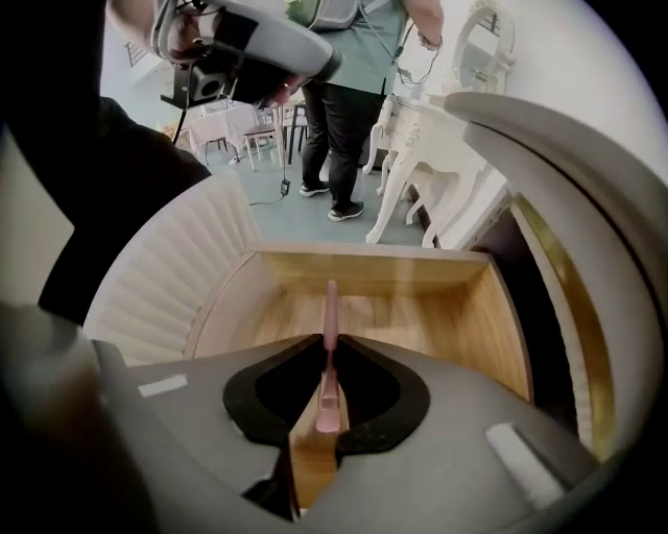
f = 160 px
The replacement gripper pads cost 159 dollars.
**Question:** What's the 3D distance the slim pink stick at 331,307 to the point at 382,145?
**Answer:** 1.86 m

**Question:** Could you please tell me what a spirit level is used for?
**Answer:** A spirit level is used to check whether a surface is perfectly horizontal or vertical.

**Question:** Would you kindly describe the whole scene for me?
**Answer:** In the foreground, a grey gripper with black fingertips holds a slim pink item over an open, wood-lined drawer in a pale, ridged piece of furniture. Behind it, a person in a green top, dark trousers and dark shoes stands near a white dressing table with a mirror, and a table with a cloth and some chairs are farther back. Part of another grey device and a dark sleeve can be seen at the upper left.

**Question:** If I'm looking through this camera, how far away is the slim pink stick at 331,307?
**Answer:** 0.12 m

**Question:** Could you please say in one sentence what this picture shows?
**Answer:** A gripper with dark fingertips holds a slim pink object above an open wooden drawer, with a person standing in the room beyond.

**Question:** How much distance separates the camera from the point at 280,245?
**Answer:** 0.16 m

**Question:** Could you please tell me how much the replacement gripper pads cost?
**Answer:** 159 dollars

